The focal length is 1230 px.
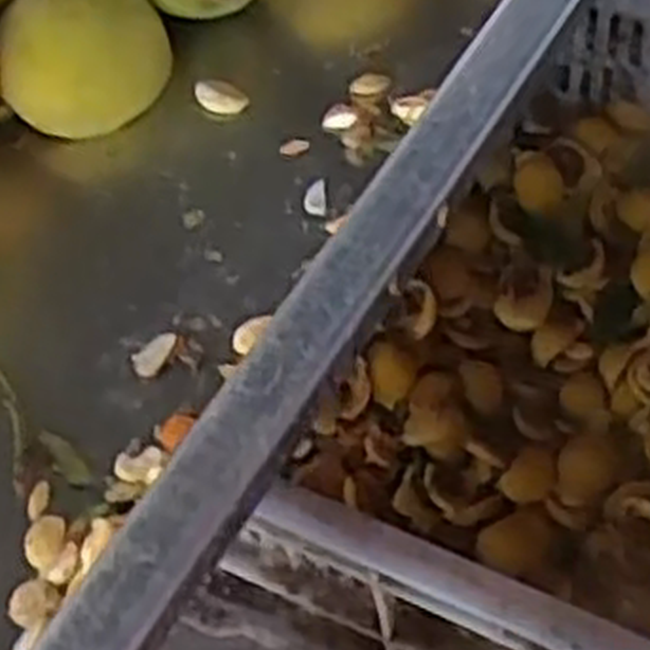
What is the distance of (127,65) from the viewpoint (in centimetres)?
44.3

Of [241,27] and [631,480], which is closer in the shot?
[241,27]

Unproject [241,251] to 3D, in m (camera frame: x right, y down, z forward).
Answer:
(-0.027, -0.025, 0.410)

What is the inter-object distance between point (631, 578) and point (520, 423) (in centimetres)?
9.8

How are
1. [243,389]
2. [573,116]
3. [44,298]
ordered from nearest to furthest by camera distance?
[243,389] < [44,298] < [573,116]

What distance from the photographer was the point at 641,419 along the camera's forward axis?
0.612 metres

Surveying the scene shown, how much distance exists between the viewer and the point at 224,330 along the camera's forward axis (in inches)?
15.64

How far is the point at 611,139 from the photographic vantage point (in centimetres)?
69.1

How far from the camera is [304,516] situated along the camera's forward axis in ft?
1.593

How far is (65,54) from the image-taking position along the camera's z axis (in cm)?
42.8

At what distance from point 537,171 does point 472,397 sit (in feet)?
0.462

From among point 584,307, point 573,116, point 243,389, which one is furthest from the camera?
point 573,116

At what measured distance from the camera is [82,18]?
16.79 inches

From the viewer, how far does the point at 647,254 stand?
646 millimetres

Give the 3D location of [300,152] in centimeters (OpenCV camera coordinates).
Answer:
(-0.9, -6.1, 43.3)

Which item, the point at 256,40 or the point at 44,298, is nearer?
the point at 44,298

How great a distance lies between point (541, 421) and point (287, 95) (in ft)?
0.849

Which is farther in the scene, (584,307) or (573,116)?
(573,116)

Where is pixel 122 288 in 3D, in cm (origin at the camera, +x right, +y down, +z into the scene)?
(-6.6, -1.2, 41.2)

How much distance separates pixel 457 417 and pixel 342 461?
63 mm

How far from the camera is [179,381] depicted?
15.24 inches

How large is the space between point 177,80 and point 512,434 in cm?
27.2

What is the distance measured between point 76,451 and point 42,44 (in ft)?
0.478
